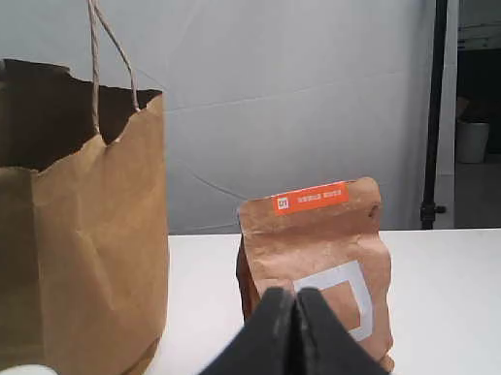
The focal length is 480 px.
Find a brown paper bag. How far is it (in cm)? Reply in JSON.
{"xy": [309, 237], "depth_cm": 37.9}
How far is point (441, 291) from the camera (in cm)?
54.6
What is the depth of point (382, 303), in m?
0.409
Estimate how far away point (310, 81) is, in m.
0.875
